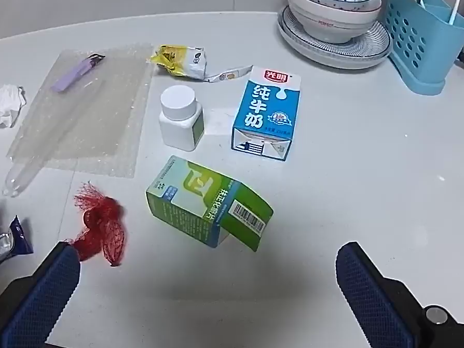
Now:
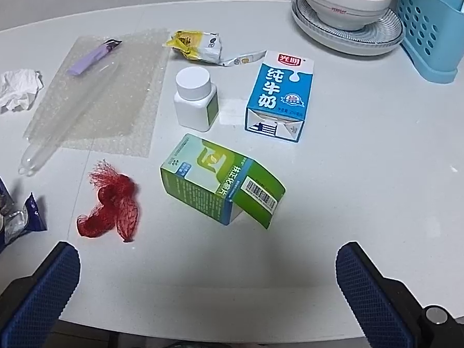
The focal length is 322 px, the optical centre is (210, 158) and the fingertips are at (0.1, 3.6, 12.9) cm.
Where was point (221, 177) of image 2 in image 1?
[208, 200]
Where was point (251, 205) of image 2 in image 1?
[239, 229]
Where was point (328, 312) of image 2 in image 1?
[318, 333]
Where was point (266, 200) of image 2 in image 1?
[254, 223]
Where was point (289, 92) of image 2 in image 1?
[276, 110]
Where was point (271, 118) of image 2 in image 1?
[257, 137]
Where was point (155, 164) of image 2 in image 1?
[141, 187]
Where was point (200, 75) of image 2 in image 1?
[185, 95]
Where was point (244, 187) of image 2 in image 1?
[231, 210]
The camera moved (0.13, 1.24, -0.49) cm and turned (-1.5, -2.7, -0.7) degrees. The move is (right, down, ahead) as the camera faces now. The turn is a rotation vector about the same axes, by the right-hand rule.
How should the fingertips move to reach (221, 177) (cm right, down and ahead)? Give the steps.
Same point in image 1: (208, 200)
Lens distortion: small
Without the rotation = (208, 200) rotated by (1.5, 2.7, 0.7) degrees = (223, 192)
Disparity in y = 192 - 177 = 15 px
Pixels from centre = 192 - 158 = 34 px
Depth = (focal length * move down - pixels from centre * move ahead) / disparity = (322 * 1.24 - 34 * (-0.49)) / 15 = (399.28 - (-16.66)) / 15 = 415.94 / 15 = 27.7 cm
Right of the camera = (x - centre x) * depth / focal length = (221 - 210) * 27.7 / 322 = 0.9 cm
Down from the camera = (y - centre y) * depth / focal length = (177 - 158) * 27.7 / 322 = 1.6 cm
Offset = (right, down, depth) - fingertips = (0.9, 1.6, 27.7) - (0.1, 3.6, 12.9) = (0.8, -2.0, 14.8) cm
Between the fingers? no
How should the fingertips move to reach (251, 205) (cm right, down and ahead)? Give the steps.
Same point in image 1: (239, 229)
Lens distortion: small
Without the rotation = (239, 229) rotated by (1.5, 2.7, 0.7) degrees = (253, 221)
Disparity in y = 221 - 205 = 16 px
Pixels from centre = 221 - 158 = 63 px
Depth = (focal length * move down - pixels from centre * move ahead) / disparity = (322 * 1.24 - 63 * (-0.49)) / 16 = (399.28 - (-30.87)) / 16 = 430.15 / 16 = 26.9 cm
Right of the camera = (x - centre x) * depth / focal length = (251 - 210) * 26.9 / 322 = 3.4 cm
Down from the camera = (y - centre y) * depth / focal length = (205 - 158) * 26.9 / 322 = 3.9 cm
Offset = (right, down, depth) - fingertips = (3.4, 3.9, 26.9) - (0.1, 3.6, 12.9) = (3.3, 0.3, 14.0) cm
Between the fingers? no
